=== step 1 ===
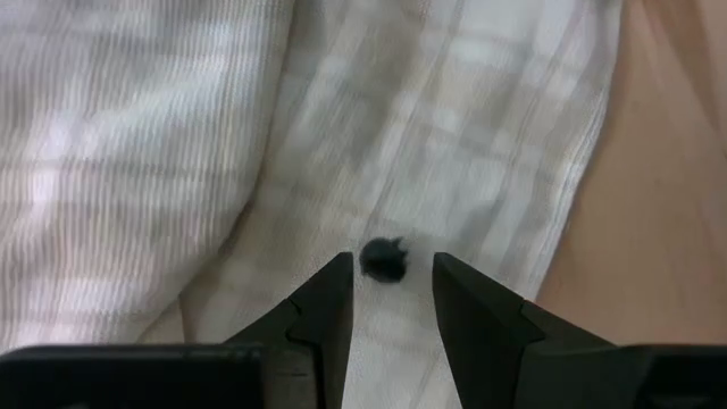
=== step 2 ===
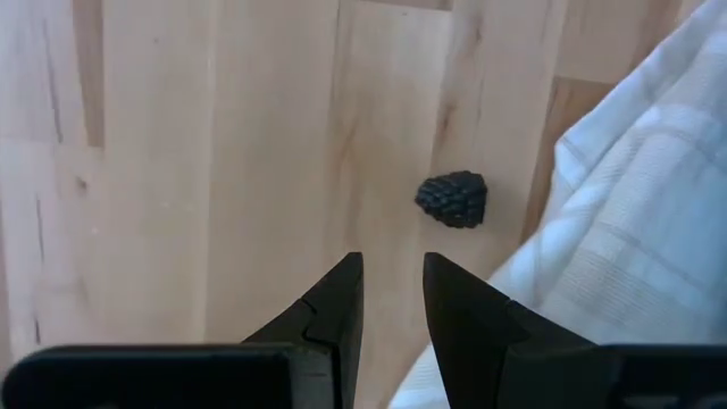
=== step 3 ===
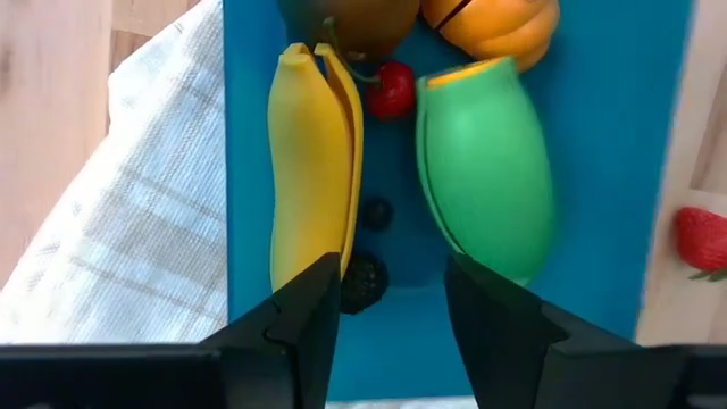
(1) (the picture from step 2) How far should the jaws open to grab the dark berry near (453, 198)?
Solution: I'd say 2.8 cm.
